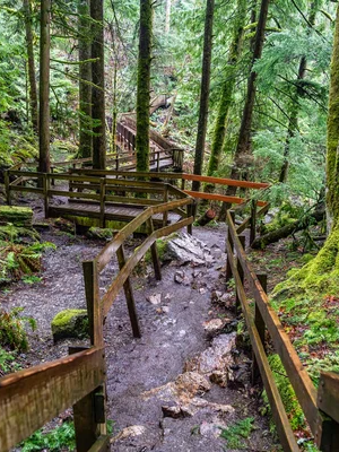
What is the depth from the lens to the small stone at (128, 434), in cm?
339.5
